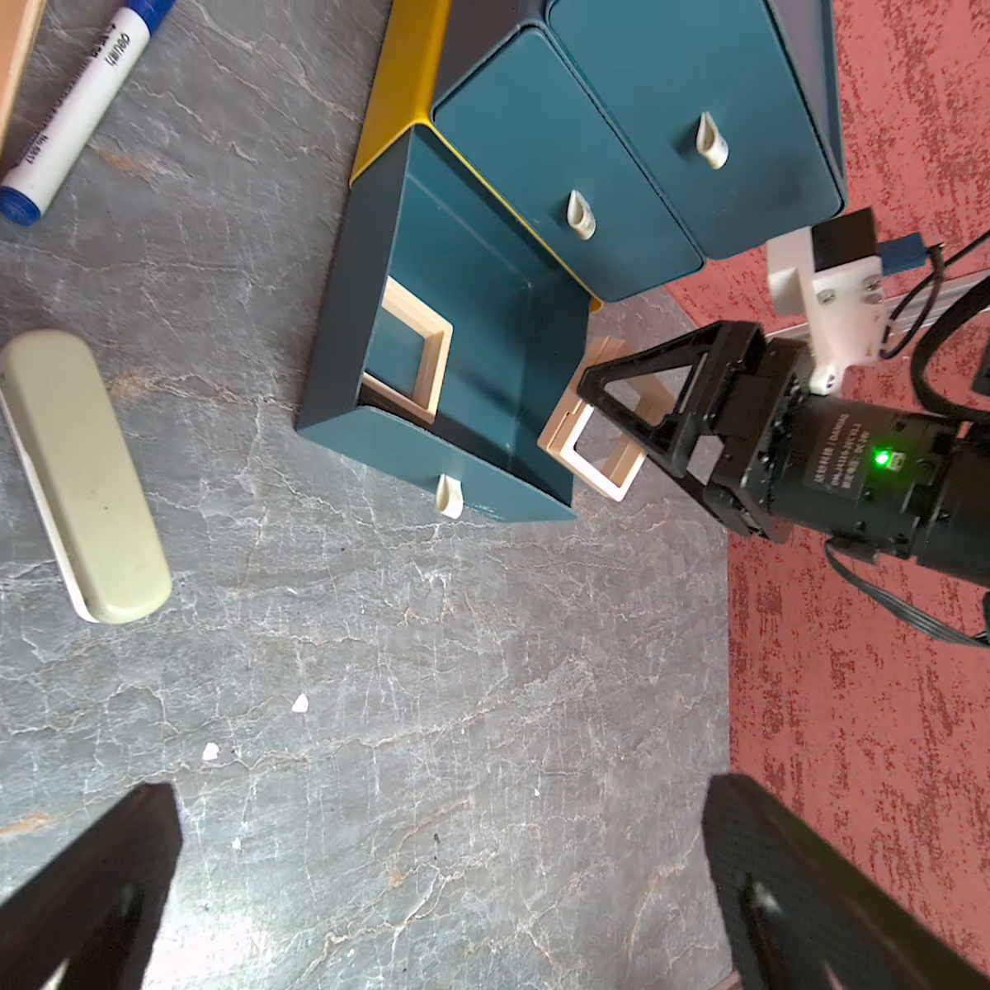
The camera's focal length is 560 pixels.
width of the teal drawer at x=517, y=118 = 6.7cm.
estimated depth of the teal drawer at x=517, y=118 = 28.6cm.
